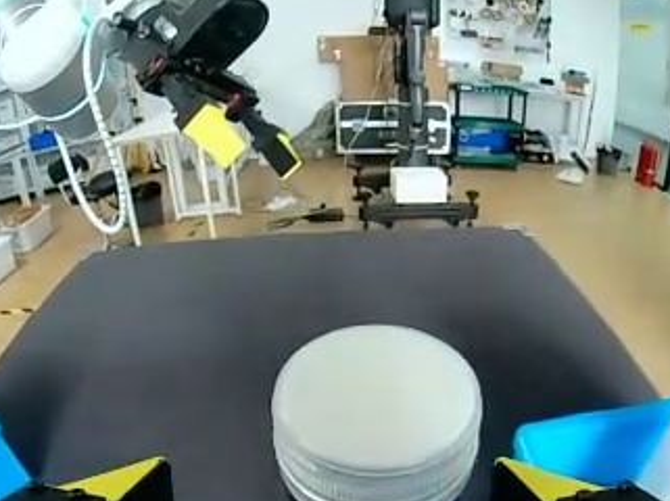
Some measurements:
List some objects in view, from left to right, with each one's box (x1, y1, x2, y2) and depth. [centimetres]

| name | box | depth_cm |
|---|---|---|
| white storage bin | [13, 205, 54, 255] | 245.9 |
| white table | [113, 111, 242, 238] | 285.5 |
| black trash can | [131, 182, 165, 228] | 254.8 |
| blue storage box | [457, 127, 511, 150] | 367.3 |
| black trash can | [597, 146, 624, 175] | 351.7 |
| red fire extinguisher | [635, 142, 660, 188] | 339.3 |

